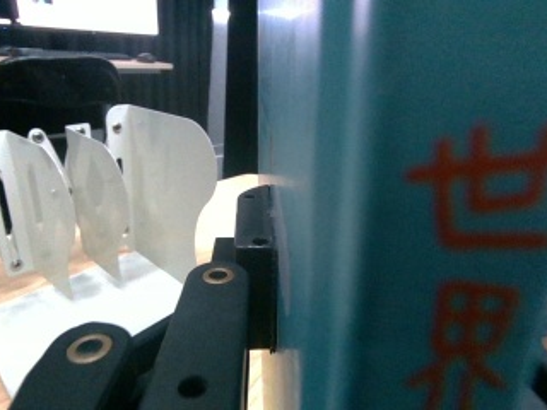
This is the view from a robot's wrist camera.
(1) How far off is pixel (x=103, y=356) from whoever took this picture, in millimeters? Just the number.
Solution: 59
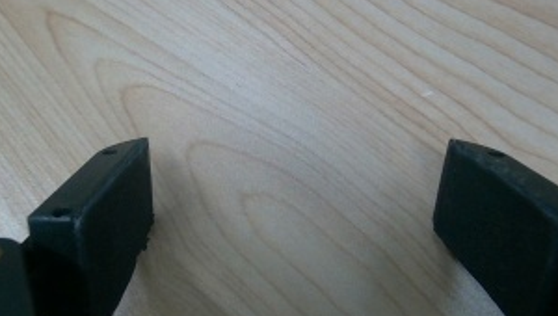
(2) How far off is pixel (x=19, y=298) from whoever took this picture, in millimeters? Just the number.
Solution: 51
